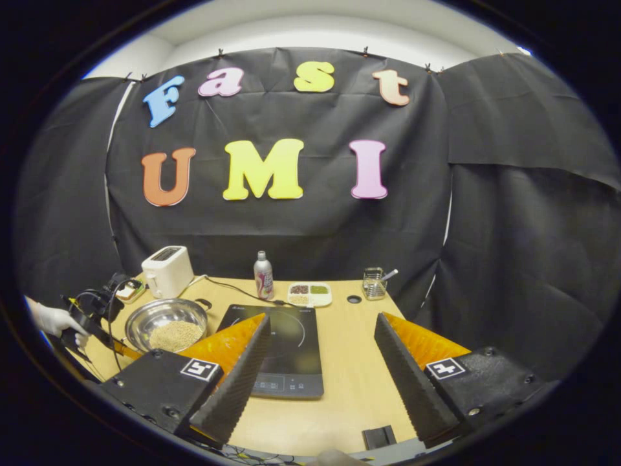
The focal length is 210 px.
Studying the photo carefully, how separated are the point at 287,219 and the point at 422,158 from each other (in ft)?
2.24

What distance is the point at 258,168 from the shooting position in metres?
0.85

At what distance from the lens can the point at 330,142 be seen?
0.82 m

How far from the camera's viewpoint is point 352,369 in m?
0.37

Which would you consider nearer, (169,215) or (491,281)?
(491,281)

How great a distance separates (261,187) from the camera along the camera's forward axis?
86.6 cm

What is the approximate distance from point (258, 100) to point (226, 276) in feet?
3.19

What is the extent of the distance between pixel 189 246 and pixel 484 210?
1.31 meters

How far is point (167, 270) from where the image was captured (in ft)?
1.96

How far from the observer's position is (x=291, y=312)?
55.6 cm

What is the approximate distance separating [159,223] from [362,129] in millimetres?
1098

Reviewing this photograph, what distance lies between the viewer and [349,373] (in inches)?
14.02

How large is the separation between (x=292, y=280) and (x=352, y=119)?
0.88 meters

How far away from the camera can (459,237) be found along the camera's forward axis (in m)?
0.74

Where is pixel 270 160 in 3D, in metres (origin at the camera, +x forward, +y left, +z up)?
(0.845, 0.177, 0.357)

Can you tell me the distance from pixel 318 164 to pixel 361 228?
14.13 inches

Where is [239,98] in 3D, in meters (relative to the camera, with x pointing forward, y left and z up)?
(0.770, 0.354, 0.745)

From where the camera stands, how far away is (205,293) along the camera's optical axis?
0.70m

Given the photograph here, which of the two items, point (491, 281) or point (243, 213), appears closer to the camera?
point (491, 281)

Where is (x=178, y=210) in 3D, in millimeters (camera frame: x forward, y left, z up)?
(857, 635, 125)

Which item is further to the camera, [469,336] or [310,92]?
[310,92]
